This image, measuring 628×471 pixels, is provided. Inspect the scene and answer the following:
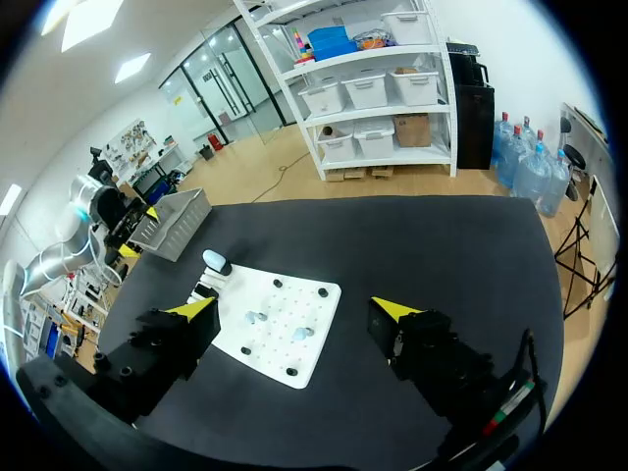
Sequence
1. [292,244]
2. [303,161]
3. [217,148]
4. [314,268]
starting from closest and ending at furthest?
[314,268] → [292,244] → [303,161] → [217,148]

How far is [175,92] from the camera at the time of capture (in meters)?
3.317

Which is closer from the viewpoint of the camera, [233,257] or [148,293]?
[233,257]

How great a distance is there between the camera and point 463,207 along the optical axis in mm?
284

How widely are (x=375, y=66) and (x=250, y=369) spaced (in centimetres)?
195.9

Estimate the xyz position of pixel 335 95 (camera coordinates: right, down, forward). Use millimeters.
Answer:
(235, -927, 1216)

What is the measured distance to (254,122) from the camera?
11.073 feet

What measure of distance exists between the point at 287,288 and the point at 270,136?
11.325 ft

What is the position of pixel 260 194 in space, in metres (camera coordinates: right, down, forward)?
(-0.422, -0.354, 2.109)

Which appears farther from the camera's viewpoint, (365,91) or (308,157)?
(308,157)

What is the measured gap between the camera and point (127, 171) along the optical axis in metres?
2.968

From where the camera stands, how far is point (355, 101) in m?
1.192

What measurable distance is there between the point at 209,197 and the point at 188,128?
9.533ft

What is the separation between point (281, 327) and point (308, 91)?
1.473m

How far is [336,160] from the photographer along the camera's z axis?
165.8 centimetres

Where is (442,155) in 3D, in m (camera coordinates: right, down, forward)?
(1.069, -0.558, 1.241)

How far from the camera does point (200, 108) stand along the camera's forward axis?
360.8 centimetres

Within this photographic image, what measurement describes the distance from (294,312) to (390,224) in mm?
210

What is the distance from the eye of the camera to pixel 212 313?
93mm

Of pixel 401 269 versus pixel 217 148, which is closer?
pixel 401 269

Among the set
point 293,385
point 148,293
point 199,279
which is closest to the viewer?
point 293,385

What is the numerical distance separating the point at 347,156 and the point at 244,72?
273.6 centimetres

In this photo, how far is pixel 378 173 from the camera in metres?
1.556
